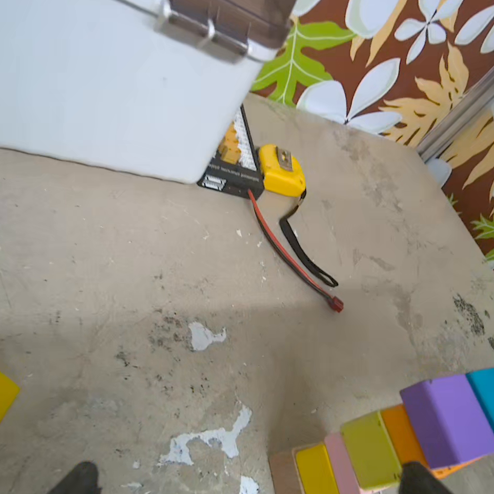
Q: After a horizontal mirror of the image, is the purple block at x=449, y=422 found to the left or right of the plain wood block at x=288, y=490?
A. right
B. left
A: B. left
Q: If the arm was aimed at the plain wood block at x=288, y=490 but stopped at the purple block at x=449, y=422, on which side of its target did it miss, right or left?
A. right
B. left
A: A. right
